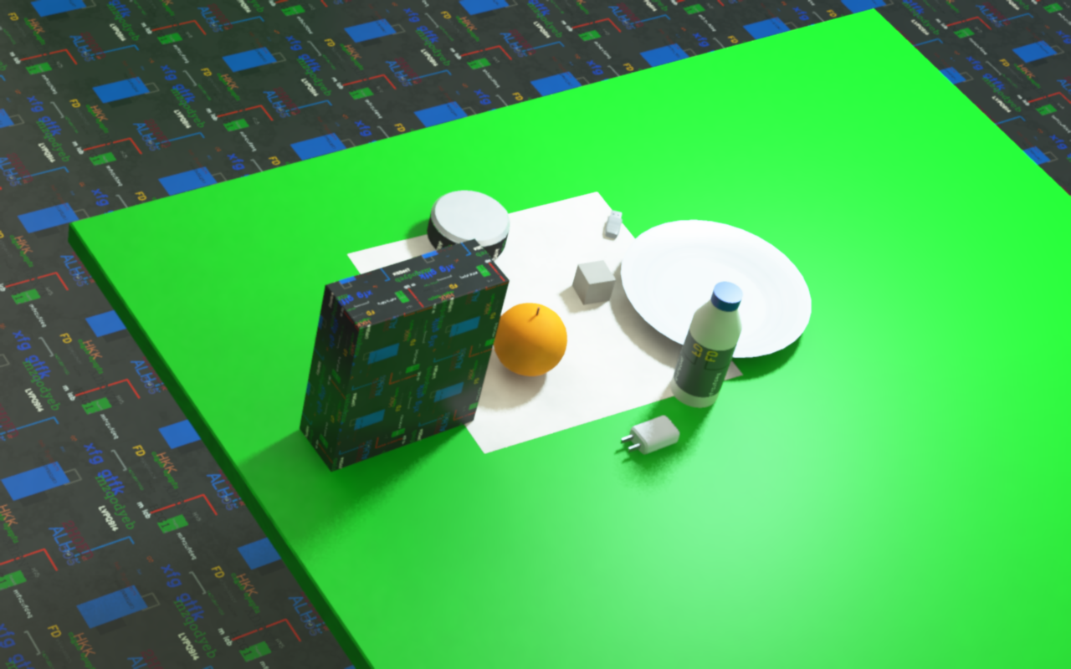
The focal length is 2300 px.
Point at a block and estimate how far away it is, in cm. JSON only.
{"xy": [593, 282], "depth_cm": 238.0}
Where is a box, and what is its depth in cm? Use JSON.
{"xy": [402, 353], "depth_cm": 209.8}
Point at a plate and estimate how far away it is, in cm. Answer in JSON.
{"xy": [707, 257], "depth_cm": 248.0}
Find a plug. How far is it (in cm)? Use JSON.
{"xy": [613, 225], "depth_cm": 248.3}
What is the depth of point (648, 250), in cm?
245.5
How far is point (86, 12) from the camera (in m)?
3.94
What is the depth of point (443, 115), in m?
3.92
